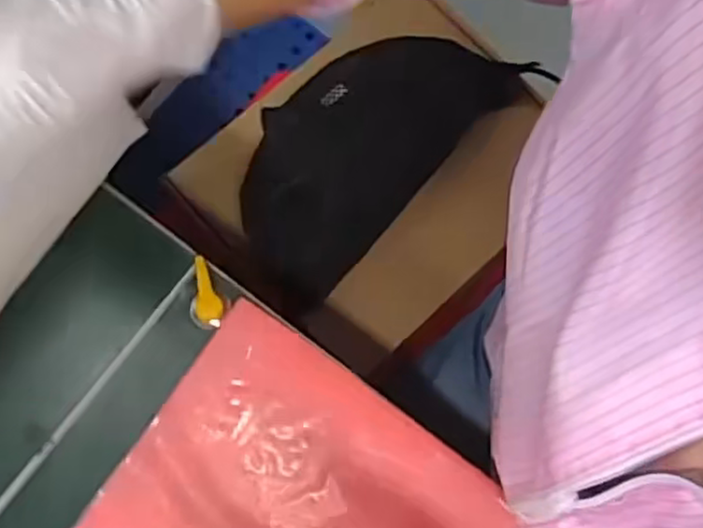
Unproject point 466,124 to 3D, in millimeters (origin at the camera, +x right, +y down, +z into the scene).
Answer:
(109, -131, 650)

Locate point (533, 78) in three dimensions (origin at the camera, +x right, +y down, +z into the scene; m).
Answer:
(0.172, -0.176, 0.655)

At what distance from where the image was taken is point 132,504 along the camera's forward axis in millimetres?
386

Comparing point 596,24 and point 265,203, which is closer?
point 596,24

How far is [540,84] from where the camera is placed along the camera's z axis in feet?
2.153

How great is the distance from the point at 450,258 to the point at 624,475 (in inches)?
14.18

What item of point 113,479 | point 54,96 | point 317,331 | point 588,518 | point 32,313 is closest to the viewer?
point 54,96

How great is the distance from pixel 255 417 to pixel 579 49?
0.850 feet

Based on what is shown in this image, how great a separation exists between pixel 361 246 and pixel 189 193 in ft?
0.542

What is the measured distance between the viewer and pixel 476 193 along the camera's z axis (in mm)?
629

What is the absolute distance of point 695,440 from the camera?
25.5 centimetres

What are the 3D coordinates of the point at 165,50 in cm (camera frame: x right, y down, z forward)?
(-7.8, -9.0, 29.1)

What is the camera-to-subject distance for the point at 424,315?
61.2 cm

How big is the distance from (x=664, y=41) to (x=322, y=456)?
0.280m

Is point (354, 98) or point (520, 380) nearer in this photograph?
point (520, 380)

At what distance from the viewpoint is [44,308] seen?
0.470 m

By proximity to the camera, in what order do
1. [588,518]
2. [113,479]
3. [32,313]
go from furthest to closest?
[32,313] → [113,479] → [588,518]

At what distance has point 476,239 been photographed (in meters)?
0.620

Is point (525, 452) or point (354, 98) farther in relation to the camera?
point (354, 98)

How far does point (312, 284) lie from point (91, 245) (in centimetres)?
20.8

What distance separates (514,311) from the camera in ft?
1.042

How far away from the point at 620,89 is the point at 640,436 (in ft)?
0.427

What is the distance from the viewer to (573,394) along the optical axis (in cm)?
27.6
